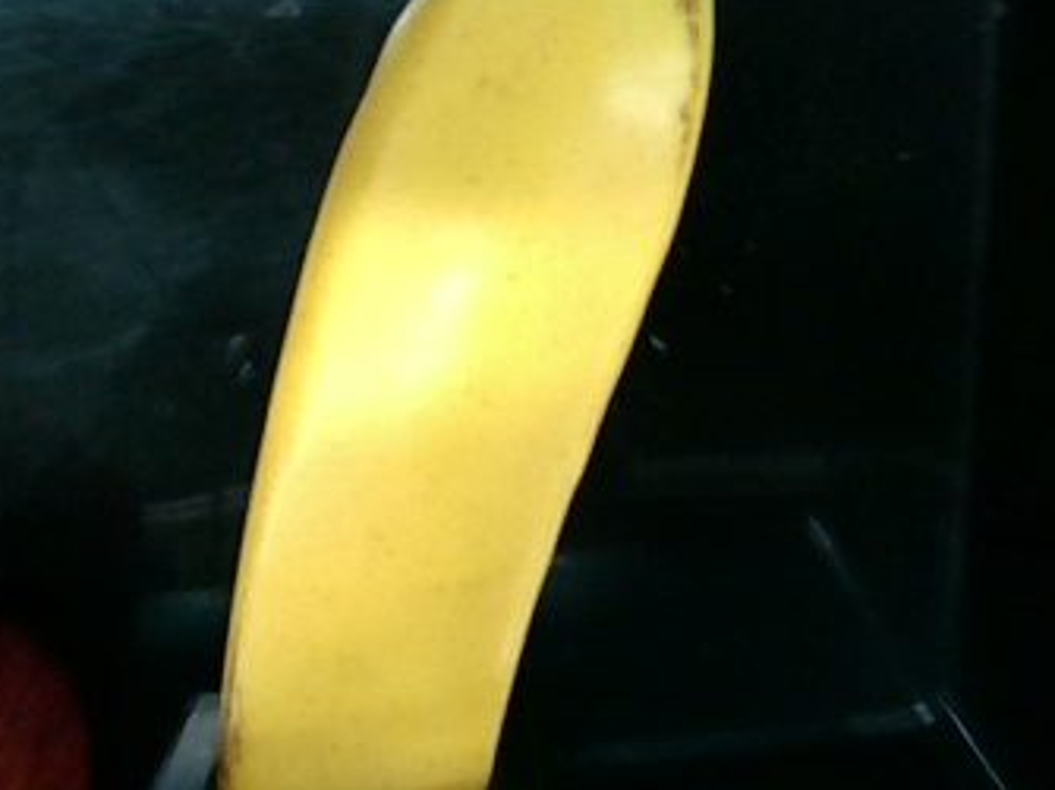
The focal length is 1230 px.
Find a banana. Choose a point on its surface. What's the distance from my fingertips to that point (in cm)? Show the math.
Where the fingertips would meet: at (364, 764), depth ≈ 16.4 cm
Banana: at (511, 171), depth ≈ 10.4 cm
Ahead = object depth - fingertip depth = 10.4 - 16.4 = -6.0 cm
Right of the fingertips ≈ 1.6 cm
Down from the fingertips ≈ -7.3 cm
Total distance = sqrt(ahead^2 + right^2 + down^2) = sqrt((-6.0)^2 + 1.6^2 + (-7.3)^2) = 9.6 cm
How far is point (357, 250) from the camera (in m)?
0.107
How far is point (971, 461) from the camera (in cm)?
25.8
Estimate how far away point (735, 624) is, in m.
0.271
